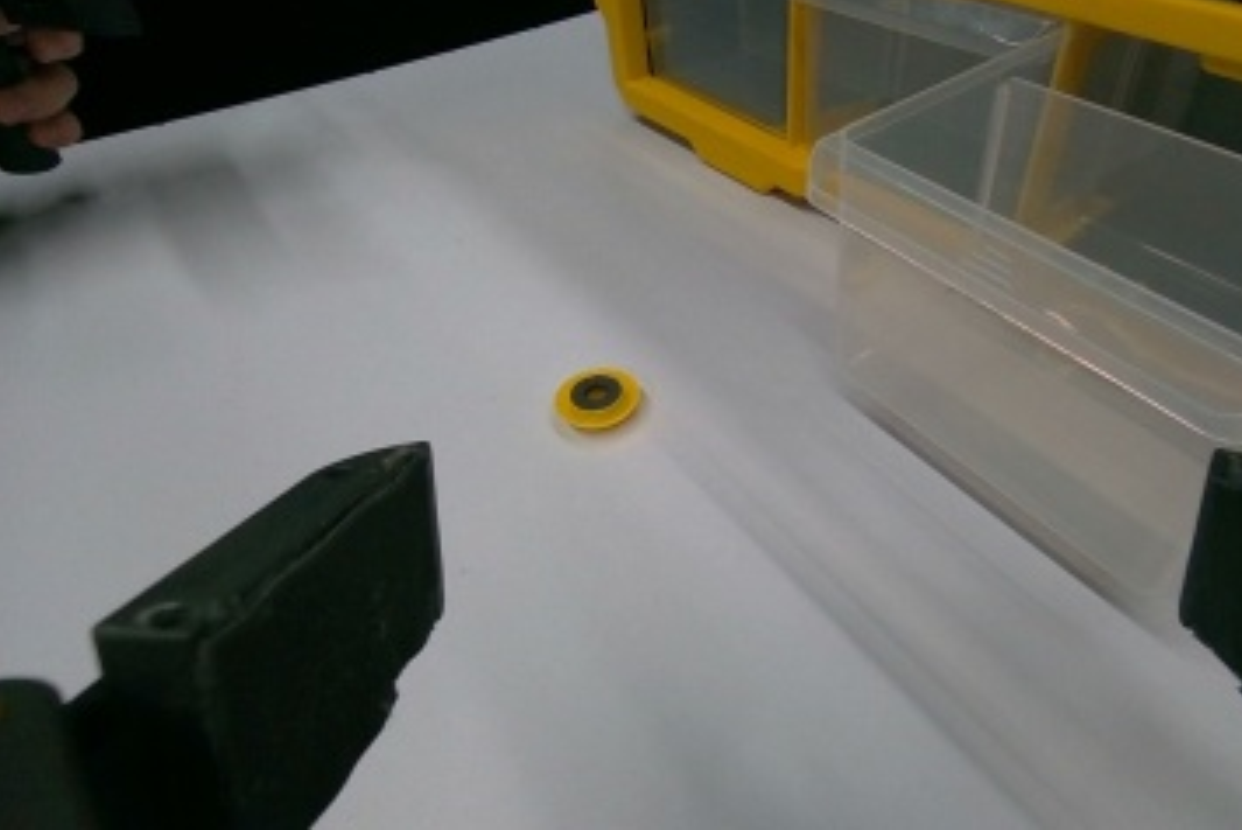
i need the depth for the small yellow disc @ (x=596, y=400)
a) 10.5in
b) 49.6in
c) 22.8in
a) 10.5in
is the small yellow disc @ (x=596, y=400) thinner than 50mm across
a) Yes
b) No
a) Yes
